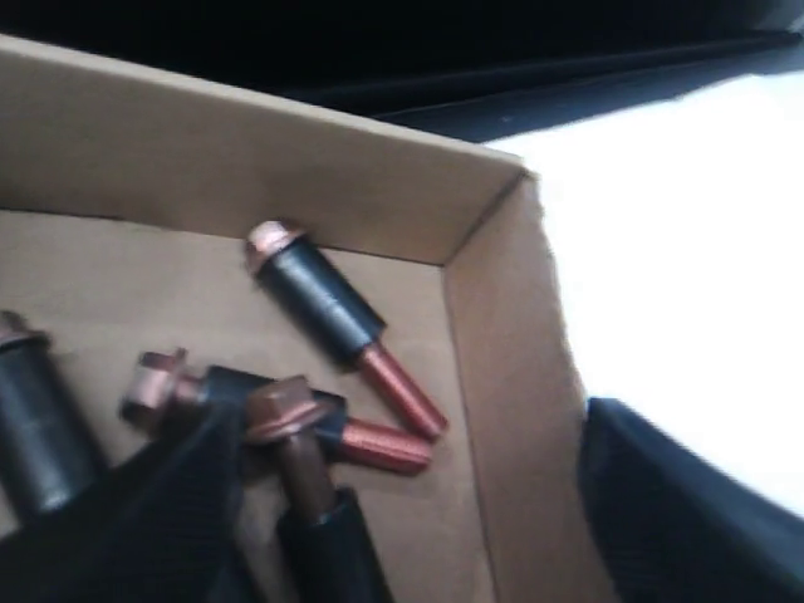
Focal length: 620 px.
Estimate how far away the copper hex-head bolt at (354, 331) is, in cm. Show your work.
True span ≈ 7.4 cm
Opposite edges: (254, 229), (447, 426)
Apparent span = sqrt((447 - 254)^2 + (426 - 229)^2) = 276 px
Distance = focal length * true span / apparent span = 620 * 7.4 / 276 = 16.6 cm
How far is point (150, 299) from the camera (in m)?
0.158
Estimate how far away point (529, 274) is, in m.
0.157
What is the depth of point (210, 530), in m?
0.074
